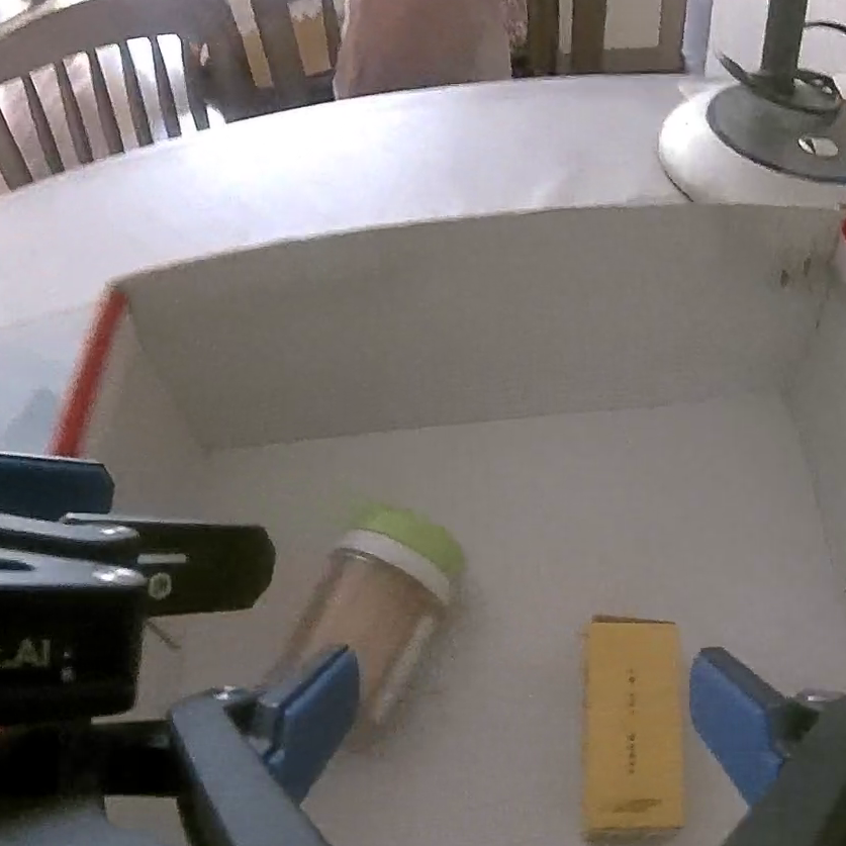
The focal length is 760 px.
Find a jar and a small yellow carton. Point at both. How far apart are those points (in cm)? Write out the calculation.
Jar: at (383, 595), depth ~ 24.2 cm
Small yellow carton: at (631, 659), depth ~ 23.2 cm
Offset in the image plane ~ 8.2 cm
Depth offset = 24.2 - 23.2 = 1.0 cm
Distance = sqrt(offset in the image plane**2 + depth offset**2) = sqrt(8.2**2 + 1.0**2) = 8.3 cm
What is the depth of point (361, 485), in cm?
30.8
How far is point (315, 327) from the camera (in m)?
0.273
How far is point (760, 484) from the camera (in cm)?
30.3
